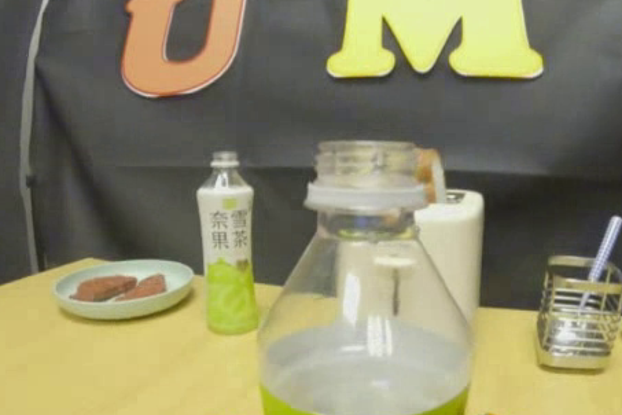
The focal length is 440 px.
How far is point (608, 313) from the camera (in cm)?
36.9
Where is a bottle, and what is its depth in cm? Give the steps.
Location: (365, 341)
Edge pixels: (260, 373), (470, 373)
Apparent size = 470 − 260 = 210 px
Real size ≈ 5.8 cm
Distance from the camera = focal length × real size / apparent size = 440 × 5.8 / 210 = 12.2 cm
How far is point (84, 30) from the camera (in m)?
0.718
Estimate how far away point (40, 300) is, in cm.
51.6
